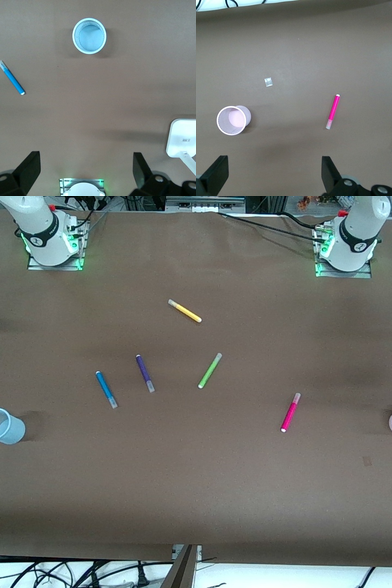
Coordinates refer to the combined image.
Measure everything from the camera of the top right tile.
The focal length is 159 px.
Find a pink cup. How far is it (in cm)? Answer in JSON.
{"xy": [232, 120], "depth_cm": 55.8}
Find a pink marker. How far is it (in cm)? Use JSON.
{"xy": [332, 112], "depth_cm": 57.3}
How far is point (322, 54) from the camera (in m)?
0.572
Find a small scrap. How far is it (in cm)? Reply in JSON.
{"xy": [268, 81], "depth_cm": 57.0}
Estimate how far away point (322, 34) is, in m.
0.568
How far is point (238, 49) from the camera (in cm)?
56.2
